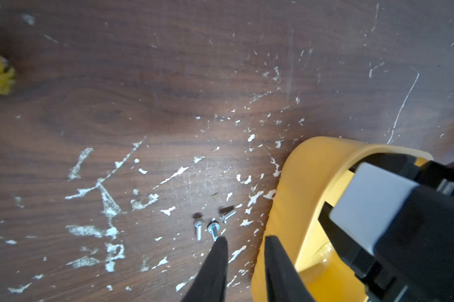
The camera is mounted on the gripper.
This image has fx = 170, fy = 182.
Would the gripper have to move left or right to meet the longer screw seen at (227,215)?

Left.

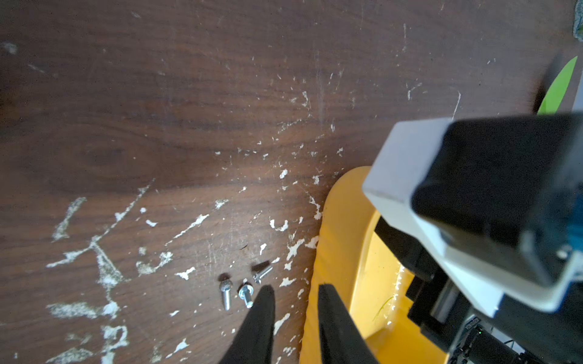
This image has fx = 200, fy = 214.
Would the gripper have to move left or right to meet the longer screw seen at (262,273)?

Left.

